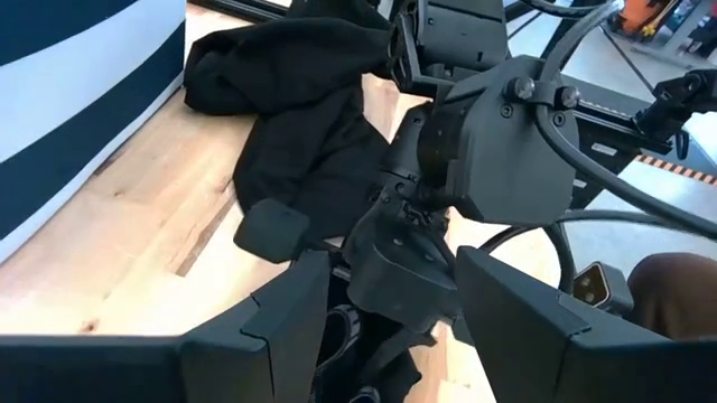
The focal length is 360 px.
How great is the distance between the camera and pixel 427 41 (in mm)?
226

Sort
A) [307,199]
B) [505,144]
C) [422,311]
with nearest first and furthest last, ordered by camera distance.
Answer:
[505,144]
[422,311]
[307,199]

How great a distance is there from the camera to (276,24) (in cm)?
43.6

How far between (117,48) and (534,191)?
342mm

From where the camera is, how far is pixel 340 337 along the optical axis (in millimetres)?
224

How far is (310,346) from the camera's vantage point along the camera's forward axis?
0.274 feet

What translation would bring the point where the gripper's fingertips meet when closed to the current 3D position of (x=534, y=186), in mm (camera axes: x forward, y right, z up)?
(49, 66, 27)

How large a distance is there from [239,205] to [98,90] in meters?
0.156

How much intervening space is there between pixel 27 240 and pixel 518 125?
1.232 ft

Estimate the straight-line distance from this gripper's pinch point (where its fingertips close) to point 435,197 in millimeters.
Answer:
91

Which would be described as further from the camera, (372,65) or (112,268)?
(372,65)

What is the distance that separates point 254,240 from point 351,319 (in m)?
0.085

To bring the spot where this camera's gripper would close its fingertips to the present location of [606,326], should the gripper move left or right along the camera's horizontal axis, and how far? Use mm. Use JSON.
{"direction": "right", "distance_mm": 31}

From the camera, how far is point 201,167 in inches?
15.91

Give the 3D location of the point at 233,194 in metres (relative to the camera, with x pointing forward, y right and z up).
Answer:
(0.389, -0.137, 0.012)

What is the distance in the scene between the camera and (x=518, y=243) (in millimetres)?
440

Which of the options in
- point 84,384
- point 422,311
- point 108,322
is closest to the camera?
point 84,384

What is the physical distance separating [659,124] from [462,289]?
781 millimetres

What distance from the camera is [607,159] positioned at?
2.320ft

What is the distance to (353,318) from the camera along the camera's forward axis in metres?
0.220

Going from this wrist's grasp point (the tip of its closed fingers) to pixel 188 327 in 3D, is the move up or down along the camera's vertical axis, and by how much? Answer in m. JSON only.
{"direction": "down", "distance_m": 0.078}

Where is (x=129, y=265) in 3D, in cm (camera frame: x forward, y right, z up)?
(30.9, -19.9, -5.2)

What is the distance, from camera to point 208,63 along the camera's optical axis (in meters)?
0.467

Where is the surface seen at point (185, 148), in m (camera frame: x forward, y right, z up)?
(0.417, -0.203, 0.066)

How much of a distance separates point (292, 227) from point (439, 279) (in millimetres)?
113

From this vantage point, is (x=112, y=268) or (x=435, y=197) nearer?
(x=435, y=197)

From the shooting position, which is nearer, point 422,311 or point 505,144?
point 505,144
